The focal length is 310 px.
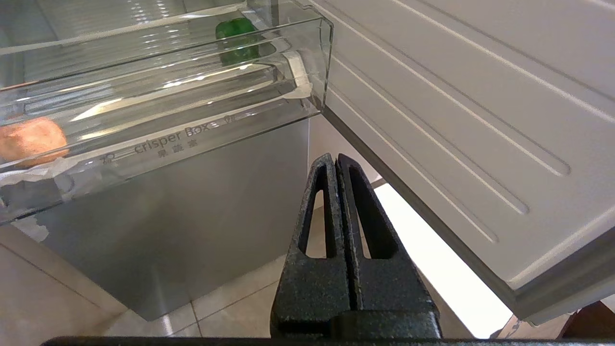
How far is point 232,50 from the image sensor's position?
1.365 ft

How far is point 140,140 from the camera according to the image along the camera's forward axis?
40.1cm

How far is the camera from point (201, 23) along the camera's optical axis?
1.955ft

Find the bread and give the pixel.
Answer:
(30, 138)

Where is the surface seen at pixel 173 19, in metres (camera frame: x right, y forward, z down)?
(-0.260, 0.585, -0.297)

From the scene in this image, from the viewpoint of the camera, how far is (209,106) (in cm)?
43.7

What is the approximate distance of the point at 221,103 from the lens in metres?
0.441

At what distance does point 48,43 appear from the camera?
0.523 meters

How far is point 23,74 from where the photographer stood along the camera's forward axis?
1.641 ft

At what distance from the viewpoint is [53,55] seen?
52.0cm

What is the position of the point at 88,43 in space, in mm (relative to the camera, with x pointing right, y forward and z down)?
(-394, 541, -233)
